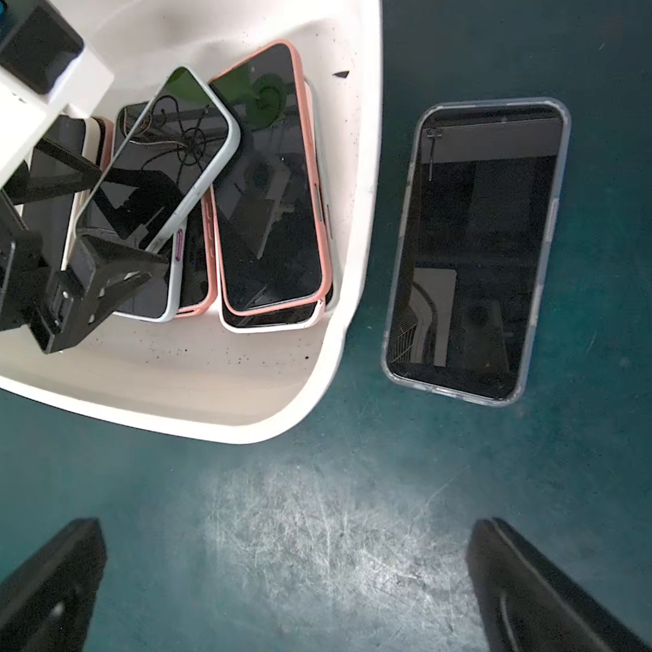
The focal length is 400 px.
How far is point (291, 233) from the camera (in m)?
0.24
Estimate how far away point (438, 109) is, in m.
0.23
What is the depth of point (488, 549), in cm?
9.3
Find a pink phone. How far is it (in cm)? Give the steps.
Location: (271, 233)
Edges: (248, 56), (280, 309)
Apparent size = √((280 - 248)² + (309 - 56)²) = 255 px
Real size ≈ 15.2 cm
Depth = focal length × real size / apparent size = 400 × 15.2 / 255 = 23.8 cm
